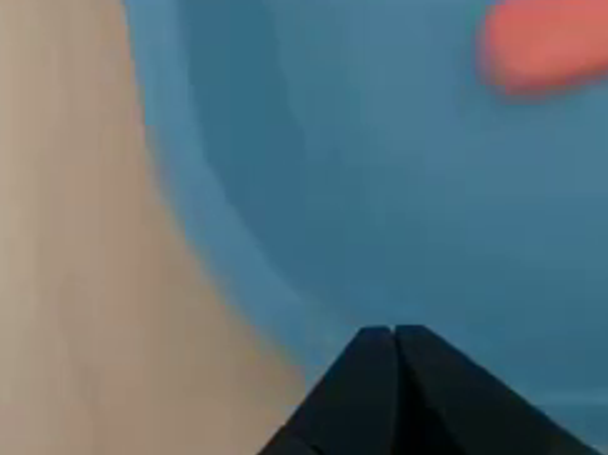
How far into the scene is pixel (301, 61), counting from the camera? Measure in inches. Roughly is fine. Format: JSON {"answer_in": 6}
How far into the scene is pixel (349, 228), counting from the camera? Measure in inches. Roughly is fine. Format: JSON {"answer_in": 5}
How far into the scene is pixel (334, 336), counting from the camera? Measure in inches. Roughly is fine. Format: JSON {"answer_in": 5}
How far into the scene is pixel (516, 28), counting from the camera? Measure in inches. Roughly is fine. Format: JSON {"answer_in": 5}
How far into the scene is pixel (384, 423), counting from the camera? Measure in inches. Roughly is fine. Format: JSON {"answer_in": 3}
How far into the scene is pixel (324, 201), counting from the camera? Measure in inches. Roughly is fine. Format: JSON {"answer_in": 5}
